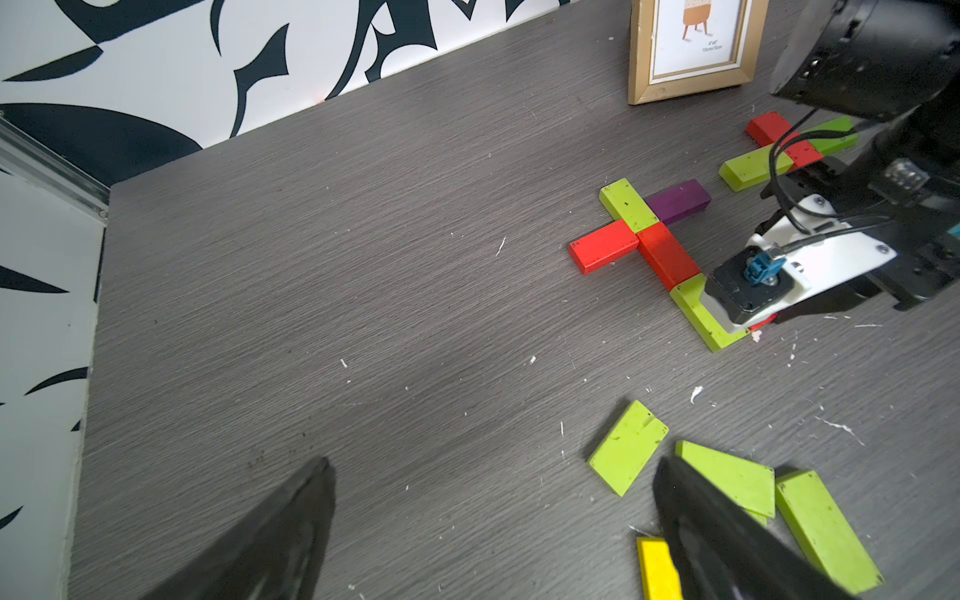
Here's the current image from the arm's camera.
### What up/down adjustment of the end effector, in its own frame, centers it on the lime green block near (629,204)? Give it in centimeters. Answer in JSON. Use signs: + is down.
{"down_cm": -0.6}

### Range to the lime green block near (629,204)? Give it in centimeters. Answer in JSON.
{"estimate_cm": 33.5}

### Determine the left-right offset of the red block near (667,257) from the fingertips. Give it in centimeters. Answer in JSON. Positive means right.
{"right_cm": 16.3}

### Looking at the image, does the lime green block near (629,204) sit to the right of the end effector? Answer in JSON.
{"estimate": true}

